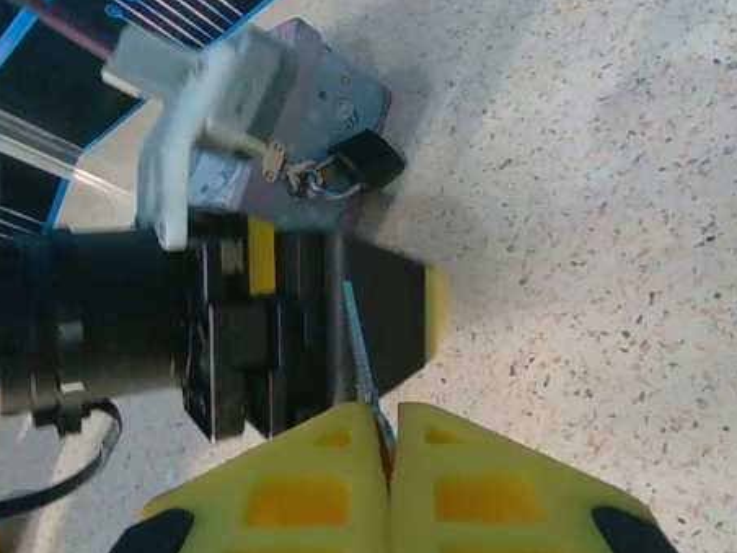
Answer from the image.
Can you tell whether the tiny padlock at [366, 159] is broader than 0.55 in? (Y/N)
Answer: Y
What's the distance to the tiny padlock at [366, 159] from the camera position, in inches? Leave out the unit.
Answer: 13.3
